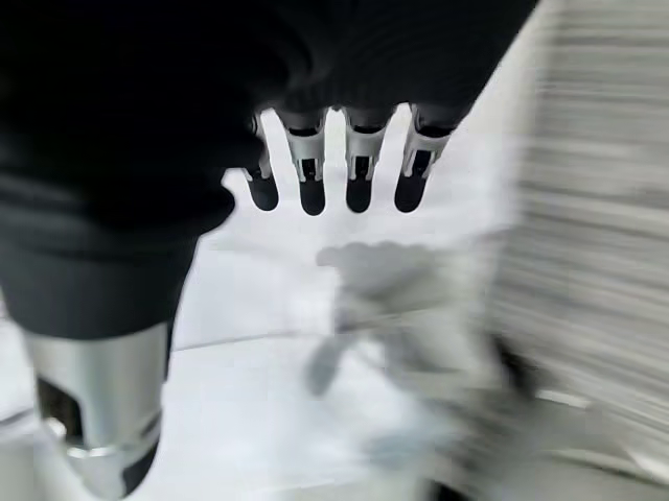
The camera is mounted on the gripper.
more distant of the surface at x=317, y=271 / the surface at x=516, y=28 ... the surface at x=317, y=271
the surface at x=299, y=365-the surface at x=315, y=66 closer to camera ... the surface at x=315, y=66
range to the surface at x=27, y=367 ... 33.6 cm
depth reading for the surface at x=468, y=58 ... 7.0 cm
